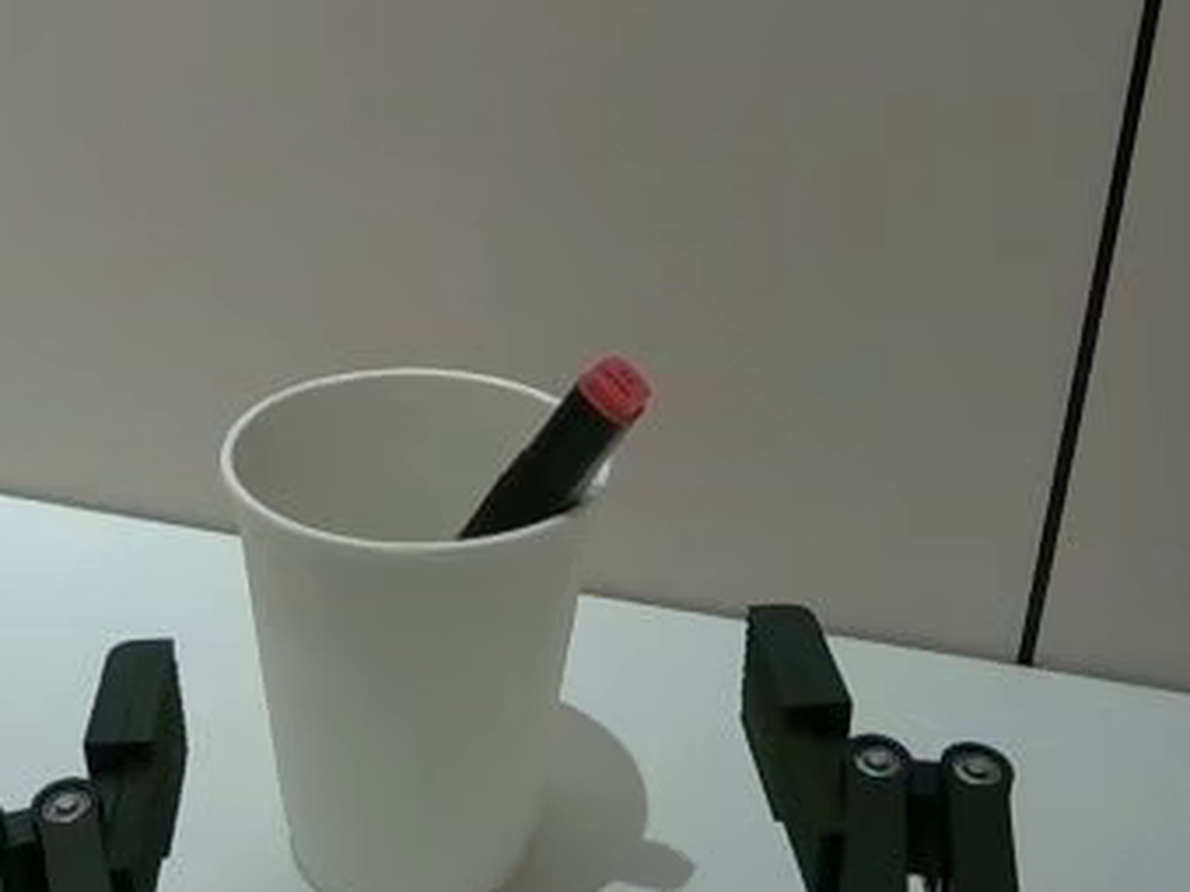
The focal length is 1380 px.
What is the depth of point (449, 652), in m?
0.28
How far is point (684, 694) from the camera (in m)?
0.39
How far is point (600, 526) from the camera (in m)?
0.44
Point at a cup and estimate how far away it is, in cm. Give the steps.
Location: (411, 648)
Opposite edges: (265, 670), (571, 614)
Span in the image = sqrt((571 - 265)^2 + (670 - 614)^2) = 311 px
Real span: about 6.6 cm
Depth = focal length * real span / span in the image = 1380 * 6.6 / 311 = 29.3 cm
